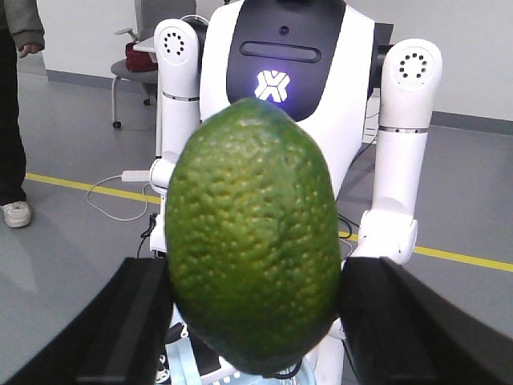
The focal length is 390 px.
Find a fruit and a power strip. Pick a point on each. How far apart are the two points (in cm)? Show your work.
Fruit: pixel (252, 232), depth ≈ 10.4 cm
Power strip: pixel (131, 176), depth ≈ 248.3 cm
Offset in the image plane ≈ 78.1 cm
Depth offset = 248.3 − 10.4 = 237.9 cm
Straight-line distance = √(offset in the image plane² + depth offset²) = √(78.1² + 237.9²) = 250.4 cm
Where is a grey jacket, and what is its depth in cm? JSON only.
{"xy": [20, 19], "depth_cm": 153.9}
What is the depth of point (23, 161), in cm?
208.7
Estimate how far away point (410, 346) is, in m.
0.085
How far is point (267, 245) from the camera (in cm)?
10.4
